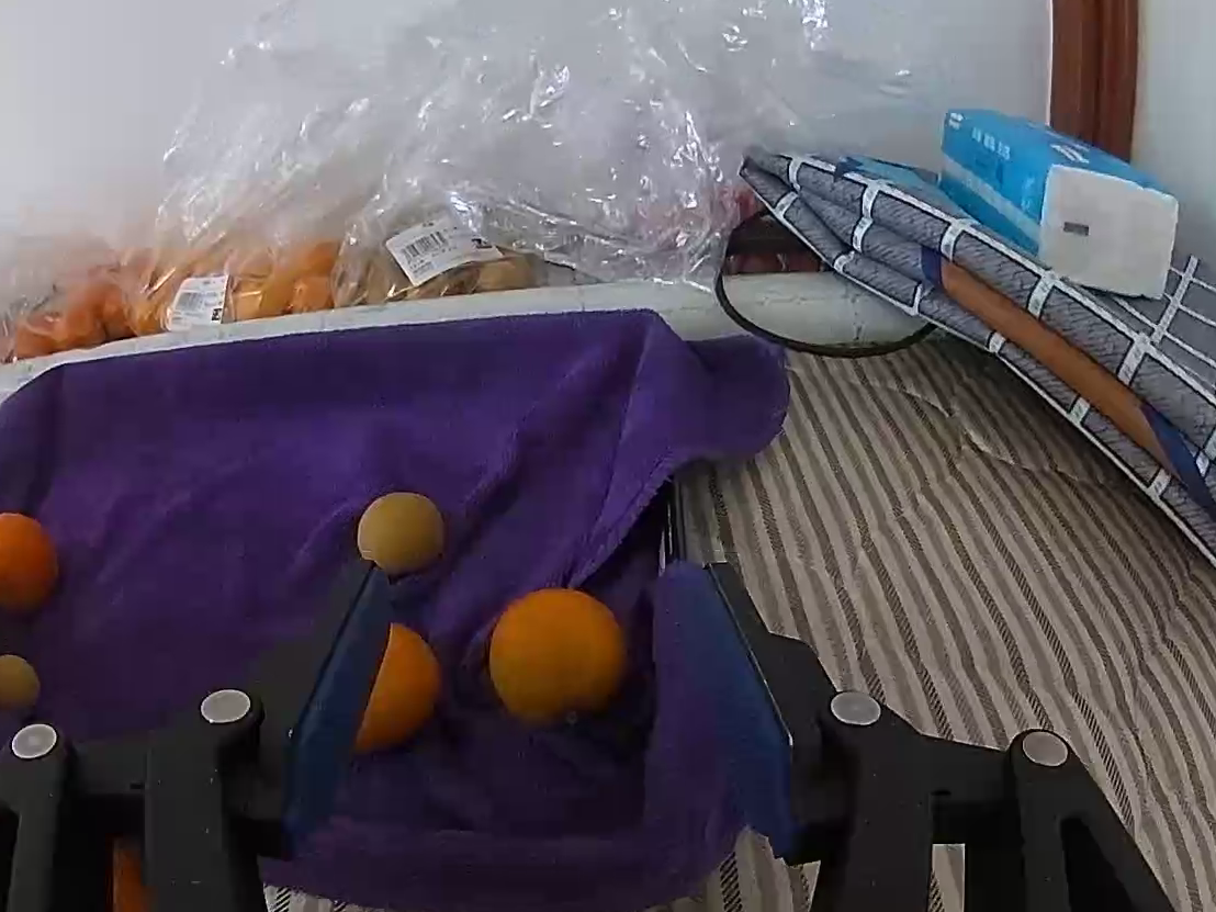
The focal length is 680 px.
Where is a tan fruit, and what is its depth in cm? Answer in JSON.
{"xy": [402, 532], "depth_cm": 20.4}
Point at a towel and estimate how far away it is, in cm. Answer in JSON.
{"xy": [265, 448], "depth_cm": 27.5}
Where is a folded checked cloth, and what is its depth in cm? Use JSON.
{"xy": [1077, 327], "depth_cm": 18.0}
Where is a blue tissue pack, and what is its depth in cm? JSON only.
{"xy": [1055, 201], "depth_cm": 22.9}
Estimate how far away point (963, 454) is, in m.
0.226
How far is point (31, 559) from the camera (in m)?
0.207
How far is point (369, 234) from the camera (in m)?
0.356
